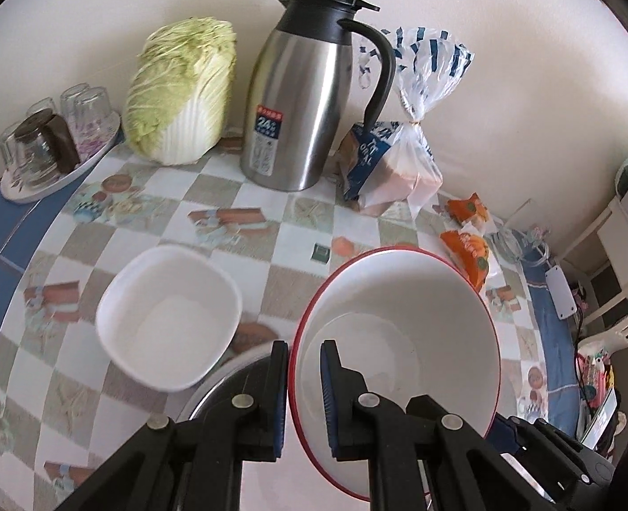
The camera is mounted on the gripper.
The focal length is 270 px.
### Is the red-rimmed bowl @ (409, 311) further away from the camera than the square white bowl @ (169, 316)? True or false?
false

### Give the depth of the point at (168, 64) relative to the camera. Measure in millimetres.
213 millimetres

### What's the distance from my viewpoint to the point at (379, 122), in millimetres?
332 millimetres

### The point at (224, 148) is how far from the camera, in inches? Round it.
16 inches

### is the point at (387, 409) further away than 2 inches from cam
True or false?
true

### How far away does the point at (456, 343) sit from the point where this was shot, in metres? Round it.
0.14 metres

